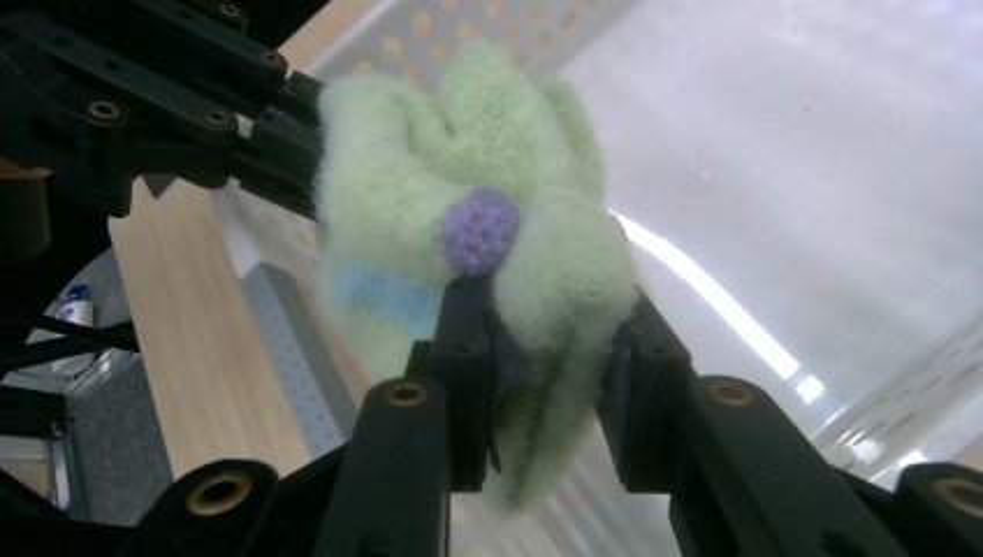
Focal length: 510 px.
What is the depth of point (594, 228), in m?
0.087
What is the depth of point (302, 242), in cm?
20.3
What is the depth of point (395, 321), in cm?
11.3
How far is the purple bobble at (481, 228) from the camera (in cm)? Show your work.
Real span ≈ 1.6 cm
Edge pixels: (450, 260), (509, 200)
Span in the image = √((509 - 450)² + (260 - 200)²) = 84 px
Distance from the camera = focal length × real span / span in the image = 510 × 1.6 / 84 = 9.7 cm
